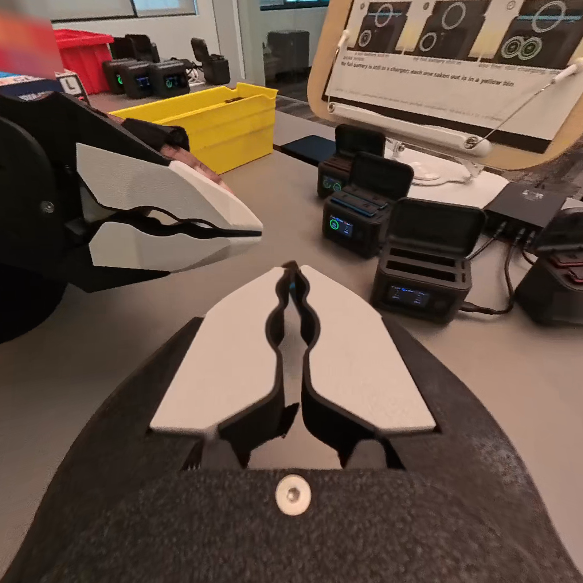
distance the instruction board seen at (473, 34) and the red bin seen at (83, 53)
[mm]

My estimate is 793mm.

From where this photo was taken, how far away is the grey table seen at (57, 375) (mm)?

Somewhere near 247mm.

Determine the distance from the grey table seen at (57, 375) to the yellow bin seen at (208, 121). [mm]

Around 378mm.

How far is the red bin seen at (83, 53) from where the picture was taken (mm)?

The red bin seen at (83, 53) sits about 657mm away.

